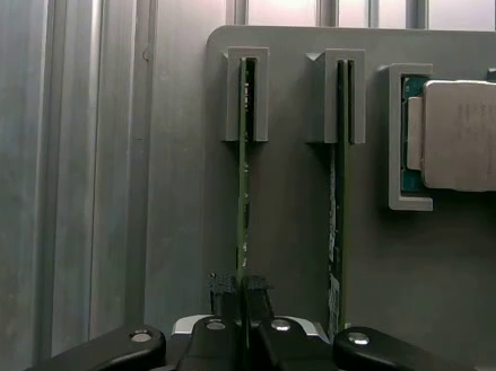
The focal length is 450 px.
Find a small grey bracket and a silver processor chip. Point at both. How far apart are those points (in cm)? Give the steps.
Small grey bracket: at (246, 93), depth ≈ 16.7 cm
Silver processor chip: at (470, 135), depth ≈ 17.1 cm
Offset across the image ≈ 8.9 cm
Depth offset = 17.1 - 16.7 = 0.4 cm
Total distance = √(offset across the image² + depth offset²) = √(8.9² + 0.4²) = 8.9 cm
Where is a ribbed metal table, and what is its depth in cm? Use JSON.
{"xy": [25, 127], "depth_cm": 19.2}
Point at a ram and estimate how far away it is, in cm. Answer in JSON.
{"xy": [242, 183], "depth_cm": 17.2}
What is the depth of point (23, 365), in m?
0.186
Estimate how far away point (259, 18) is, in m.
0.194
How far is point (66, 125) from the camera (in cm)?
19.2
